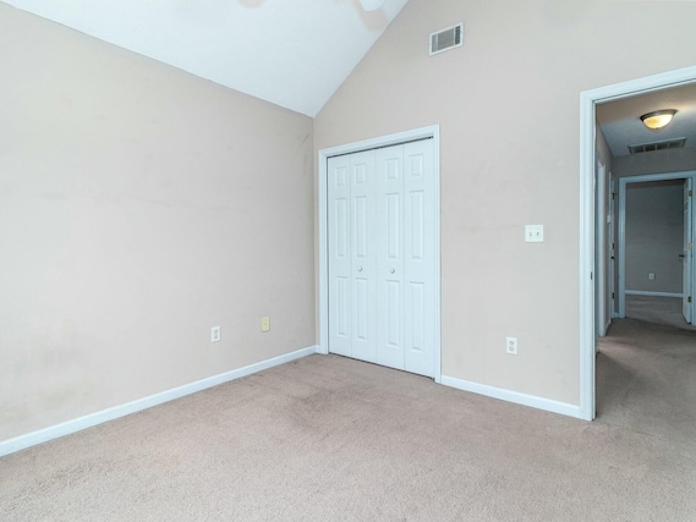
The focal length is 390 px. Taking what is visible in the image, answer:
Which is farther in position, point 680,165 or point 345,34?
point 680,165

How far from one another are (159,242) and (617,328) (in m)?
5.41

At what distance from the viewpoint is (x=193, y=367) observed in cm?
303

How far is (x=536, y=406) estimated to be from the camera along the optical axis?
8.71 ft

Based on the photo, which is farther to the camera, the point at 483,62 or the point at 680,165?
the point at 680,165

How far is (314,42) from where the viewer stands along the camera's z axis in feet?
10.5

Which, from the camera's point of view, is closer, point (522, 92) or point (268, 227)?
point (522, 92)

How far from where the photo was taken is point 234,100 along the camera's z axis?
3267mm

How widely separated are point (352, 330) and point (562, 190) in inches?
86.7

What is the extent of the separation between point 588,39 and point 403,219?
1737mm

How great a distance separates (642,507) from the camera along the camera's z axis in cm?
163

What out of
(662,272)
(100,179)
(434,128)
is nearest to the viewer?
(100,179)

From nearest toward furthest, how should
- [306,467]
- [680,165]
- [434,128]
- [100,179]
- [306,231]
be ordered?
[306,467], [100,179], [434,128], [306,231], [680,165]

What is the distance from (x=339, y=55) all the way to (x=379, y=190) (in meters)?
1.22

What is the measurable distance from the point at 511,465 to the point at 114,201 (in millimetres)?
2816

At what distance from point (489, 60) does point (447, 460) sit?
265 cm

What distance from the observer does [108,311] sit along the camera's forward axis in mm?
2556

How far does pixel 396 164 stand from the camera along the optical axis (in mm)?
3422

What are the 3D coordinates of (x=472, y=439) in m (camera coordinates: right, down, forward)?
(0.71, 1.02, 2.23)

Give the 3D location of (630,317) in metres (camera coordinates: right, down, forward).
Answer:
(4.19, 0.83, 5.77)

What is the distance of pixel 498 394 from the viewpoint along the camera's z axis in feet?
9.28

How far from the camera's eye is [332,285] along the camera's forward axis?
4.02 m

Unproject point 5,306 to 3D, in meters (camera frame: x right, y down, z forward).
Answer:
(-1.88, 0.25, 2.16)
